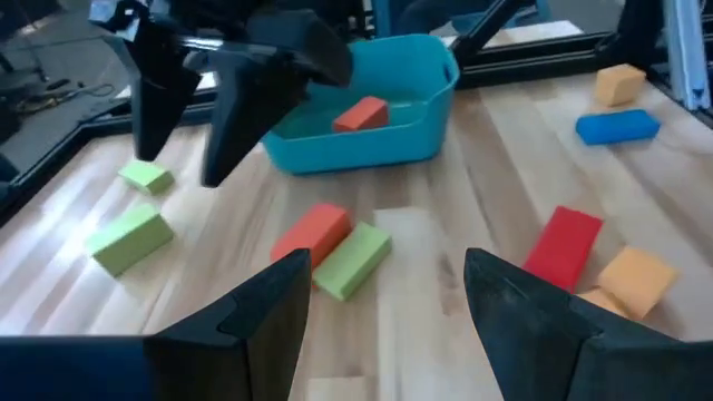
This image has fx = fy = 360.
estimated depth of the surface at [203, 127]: 48.9 centimeters
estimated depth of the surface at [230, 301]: 7.1 centimeters
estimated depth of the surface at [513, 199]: 30.5 centimeters
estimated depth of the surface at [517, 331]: 7.8 centimeters
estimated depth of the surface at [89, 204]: 39.7 centimeters
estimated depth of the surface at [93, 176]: 44.0 centimeters
